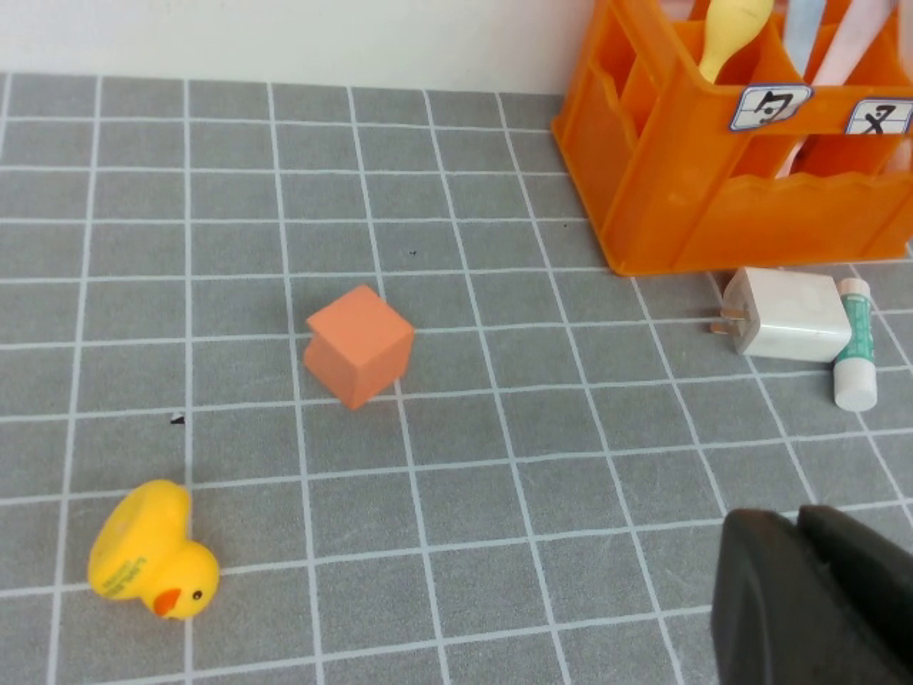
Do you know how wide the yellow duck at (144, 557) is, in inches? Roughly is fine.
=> 2 in
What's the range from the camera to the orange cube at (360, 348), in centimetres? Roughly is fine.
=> 39 cm
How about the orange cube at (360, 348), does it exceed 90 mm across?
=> no
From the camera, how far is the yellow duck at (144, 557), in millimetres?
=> 313 mm
